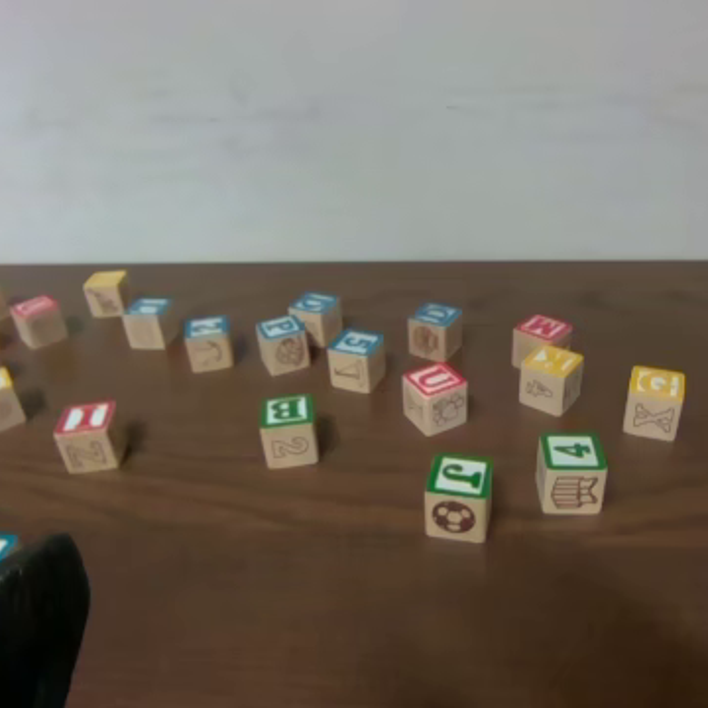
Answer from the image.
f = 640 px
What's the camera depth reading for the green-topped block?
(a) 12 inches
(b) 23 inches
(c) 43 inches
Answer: (a)
